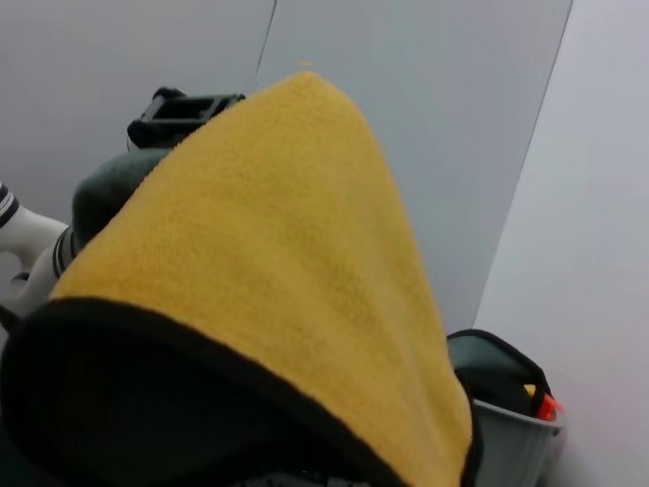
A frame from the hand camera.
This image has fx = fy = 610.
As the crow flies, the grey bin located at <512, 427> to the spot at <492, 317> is 16.4 inches.
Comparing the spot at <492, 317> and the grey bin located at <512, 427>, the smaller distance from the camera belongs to the grey bin located at <512, 427>.
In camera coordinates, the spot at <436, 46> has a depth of 32.9 inches.
